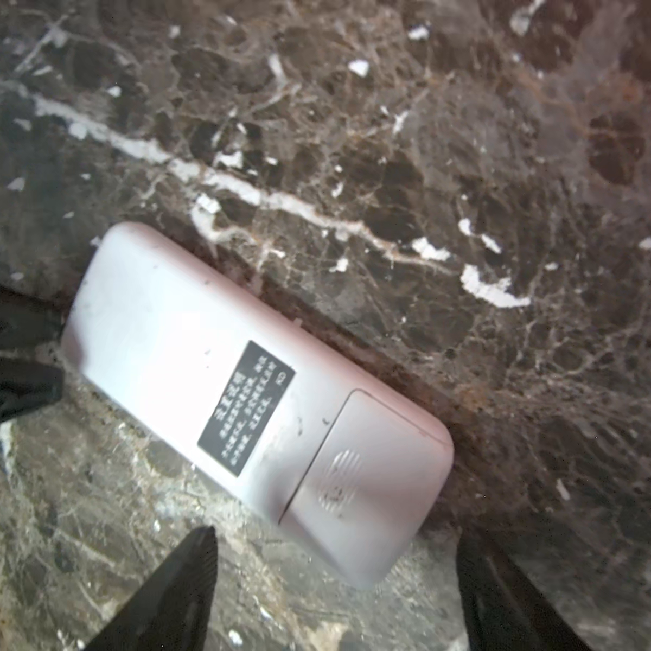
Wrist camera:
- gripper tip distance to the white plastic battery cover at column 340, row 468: 0.02 m
